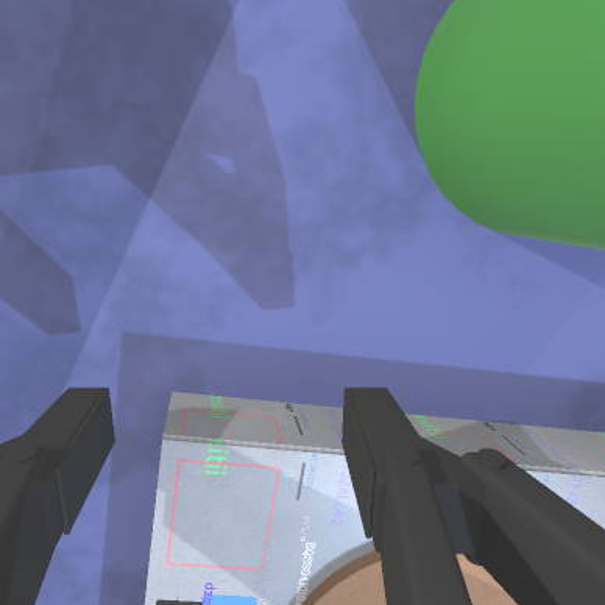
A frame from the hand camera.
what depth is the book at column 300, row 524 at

13.2 cm

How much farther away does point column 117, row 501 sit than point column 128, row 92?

2.8 cm

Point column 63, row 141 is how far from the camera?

12.2 cm

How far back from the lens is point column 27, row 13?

11.3 cm

